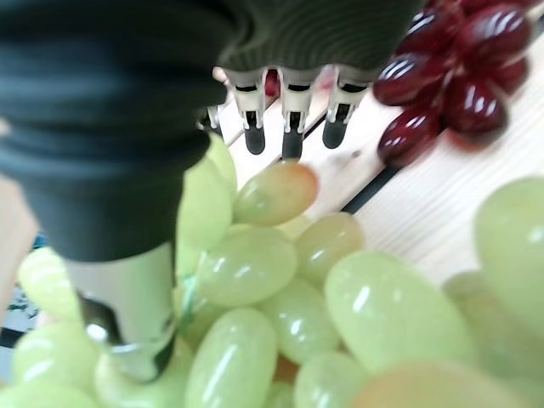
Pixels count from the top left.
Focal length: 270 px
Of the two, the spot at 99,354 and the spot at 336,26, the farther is the spot at 99,354.
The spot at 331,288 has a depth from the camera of 95 millimeters.
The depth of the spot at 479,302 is 102 millimeters.
